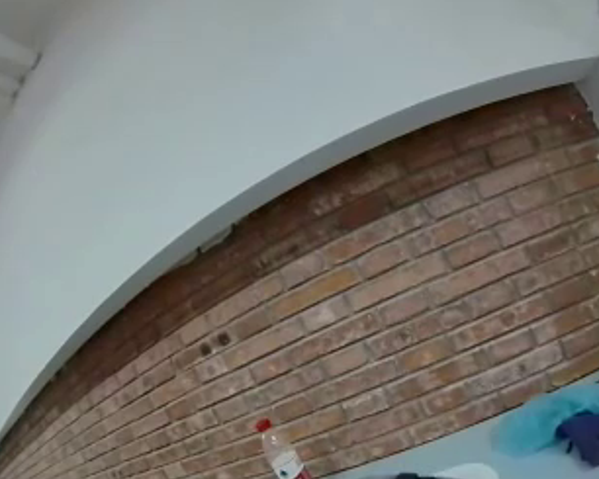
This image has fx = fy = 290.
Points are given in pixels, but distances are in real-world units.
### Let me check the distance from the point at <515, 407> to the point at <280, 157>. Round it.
About 74 cm apart.

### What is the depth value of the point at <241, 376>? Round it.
That's 75 cm.

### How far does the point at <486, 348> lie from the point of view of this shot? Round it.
I'd say 52 cm.

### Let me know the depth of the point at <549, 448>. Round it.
It's roughly 28 cm from the lens.

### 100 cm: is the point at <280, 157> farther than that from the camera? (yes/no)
no

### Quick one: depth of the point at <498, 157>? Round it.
57 cm, roughly.

